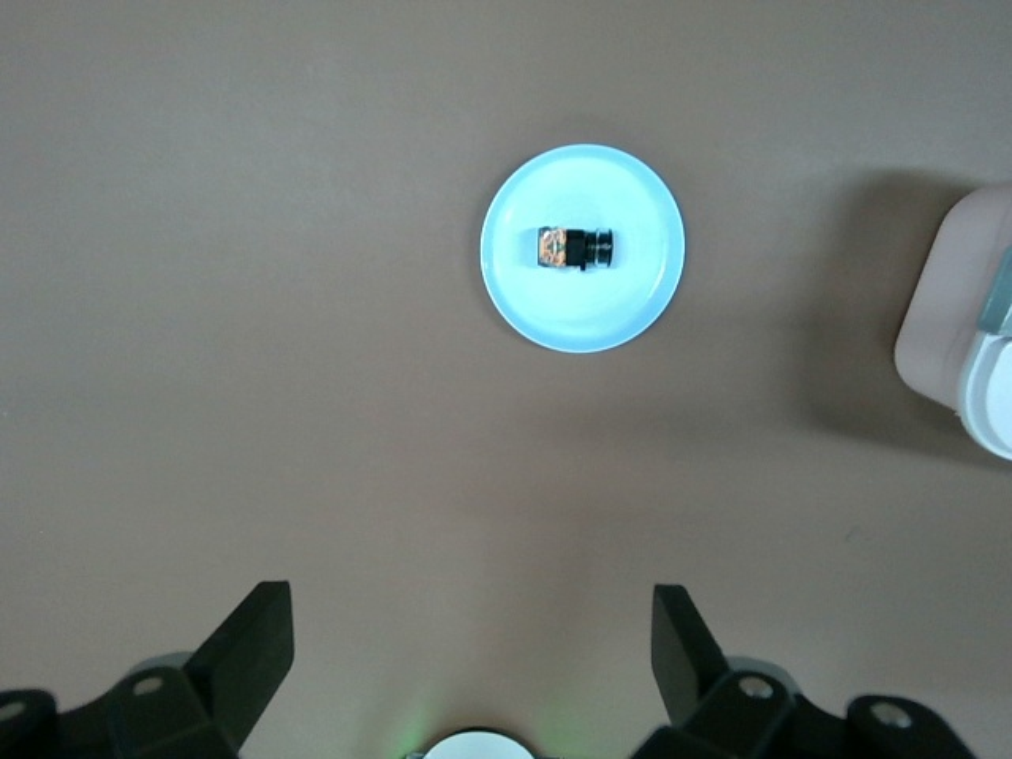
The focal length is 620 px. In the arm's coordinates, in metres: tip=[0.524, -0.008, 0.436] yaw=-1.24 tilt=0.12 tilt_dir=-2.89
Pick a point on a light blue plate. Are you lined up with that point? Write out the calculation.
Light blue plate: at (566, 309)
Spot straight below the gripper: (504, 355)
Error right in the picture ≈ 0.060 m
Error up in the picture ≈ 0.044 m
Picture right, in the arm's axes = (cos(yaw), sin(yaw)) = (cos(-1.24), sin(-1.24)) = (0.325, -0.946)
Picture up, in the arm's axes = (-sin(yaw), cos(yaw)) = (0.946, 0.325)
Move = error right · picture right + error up · picture up = 0.060 · (0.325, -0.946) + 0.044 · (0.946, 0.325) = (0.061, -0.042) m
New position = tip + move = (0.524, -0.008) + (0.061, -0.042) = (0.585, -0.050) m
Length of the move = √(0.061² + (-0.042)²) = 0.074 m
Lined up (within 0.02 m)? 0.074 ≥ 0.02, so no
